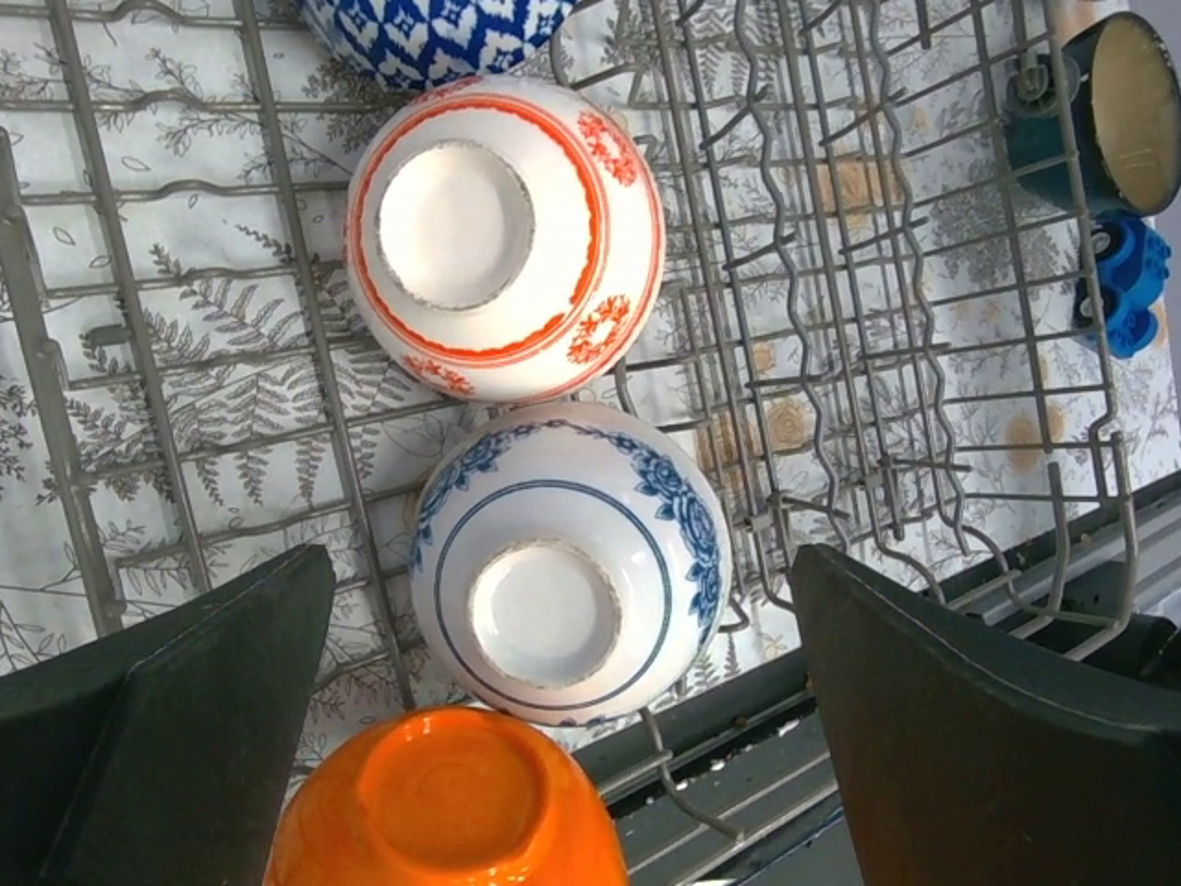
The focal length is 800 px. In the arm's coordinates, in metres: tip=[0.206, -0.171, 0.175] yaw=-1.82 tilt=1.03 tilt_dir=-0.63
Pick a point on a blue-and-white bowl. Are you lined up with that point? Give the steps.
Blue-and-white bowl: pixel (414, 41)
Spot straight below the gripper: (331, 521)
Offset right in the image ≈ 0.008 m
Offset up in the image ≈ 0.155 m
Image right, in the arm's axes = (cos(yaw), sin(yaw)) = (cos(-1.82), sin(-1.82)) = (-0.247, -0.969)
Image up, in the arm's axes = (-sin(yaw), cos(yaw)) = (0.969, -0.247)
Move = offset right * image right + offset up * image up = 0.008 * (-0.247, -0.969) + 0.155 * (0.969, -0.247) = (0.148, -0.046) m
Goal = tip + move = (0.206, -0.171) + (0.148, -0.046) = (0.354, -0.217) m
Length of the move = sqrt(0.148^2 + (-0.046)^2) = 0.155 m
Lined up (within 0.02 m)? 0.155 >= 0.02, so no
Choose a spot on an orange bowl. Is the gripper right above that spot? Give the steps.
Orange bowl: pixel (451, 802)
Spot straight below the gripper: (331, 521)
Offset right in the image ≈ 0.011 m
Offset up in the image ≈ -0.075 m
Image right, in the arm's axes = (cos(yaw), sin(yaw)) = (cos(-1.82), sin(-1.82)) = (-0.247, -0.969)
Image up, in the arm's axes = (-sin(yaw), cos(yaw)) = (0.969, -0.247)
Move = offset right * image right + offset up * image up = 0.011 * (-0.247, -0.969) + (-0.075) * (0.969, -0.247) = (-0.075, 0.008) m
Goal = tip + move = (0.206, -0.171) + (-0.075, 0.008) = (0.131, -0.163) m
Length of the move = sqrt((-0.075)^2 + 0.008^2) = 0.075 m
Lined up (within 0.02 m)? 0.075 >= 0.02, so no
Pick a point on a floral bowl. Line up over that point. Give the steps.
Floral bowl: pixel (571, 549)
Spot straight below the gripper: (331, 521)
Offset right in the image ≈ 0.046 m
Offset up in the image ≈ -0.006 m
Image right, in the arm's axes = (cos(yaw), sin(yaw)) = (cos(-1.82), sin(-1.82)) = (-0.247, -0.969)
Image up, in the arm's axes = (-sin(yaw), cos(yaw)) = (0.969, -0.247)
Move = offset right * image right + offset up * image up = 0.046 * (-0.247, -0.969) + (-0.006) * (0.969, -0.247) = (-0.017, -0.043) m
Goal = tip + move = (0.206, -0.171) + (-0.017, -0.043) = (0.189, -0.214) m
Length of the move = sqrt((-0.017)^2 + (-0.043)^2) = 0.046 m
Already lined up (within 0.02 m)? 0.046 >= 0.02, so no
